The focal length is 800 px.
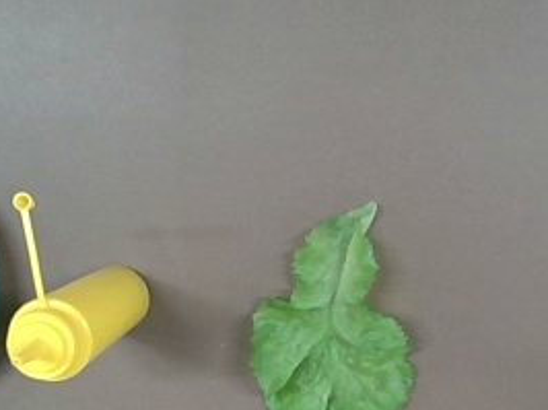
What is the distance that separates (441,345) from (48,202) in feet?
0.987

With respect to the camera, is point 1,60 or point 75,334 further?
point 1,60

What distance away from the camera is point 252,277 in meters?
0.575

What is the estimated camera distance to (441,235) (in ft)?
1.841

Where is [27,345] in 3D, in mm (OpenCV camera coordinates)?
(-133, 77, 434)

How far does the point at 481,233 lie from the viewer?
558mm

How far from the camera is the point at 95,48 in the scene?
1.890ft

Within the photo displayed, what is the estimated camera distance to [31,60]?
0.581 metres

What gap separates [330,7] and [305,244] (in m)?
0.162

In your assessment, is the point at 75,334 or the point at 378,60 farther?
the point at 378,60

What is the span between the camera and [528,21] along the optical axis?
0.548 meters

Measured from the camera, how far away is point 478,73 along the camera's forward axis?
553mm

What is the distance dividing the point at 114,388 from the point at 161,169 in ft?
0.542

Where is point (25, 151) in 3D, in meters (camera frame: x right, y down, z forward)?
(-0.175, -0.036, 0.585)

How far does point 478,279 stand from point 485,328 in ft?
0.120

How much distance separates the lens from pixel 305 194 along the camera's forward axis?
568 mm

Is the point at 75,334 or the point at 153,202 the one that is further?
the point at 153,202

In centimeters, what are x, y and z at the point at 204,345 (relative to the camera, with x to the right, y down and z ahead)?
(-5.0, 10.3, 58.1)

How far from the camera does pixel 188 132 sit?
0.573 m

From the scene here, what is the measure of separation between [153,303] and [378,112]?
211 millimetres

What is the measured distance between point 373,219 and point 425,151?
0.194 feet
